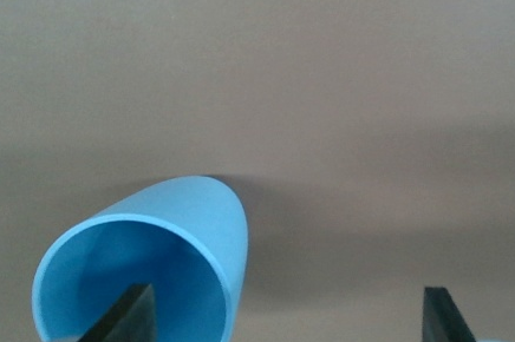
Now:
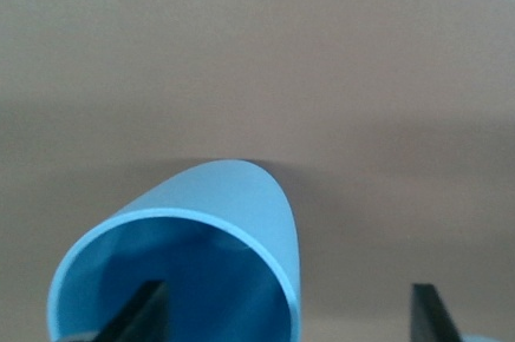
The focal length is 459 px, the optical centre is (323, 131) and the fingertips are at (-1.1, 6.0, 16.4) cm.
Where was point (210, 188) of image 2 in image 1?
[171, 199]
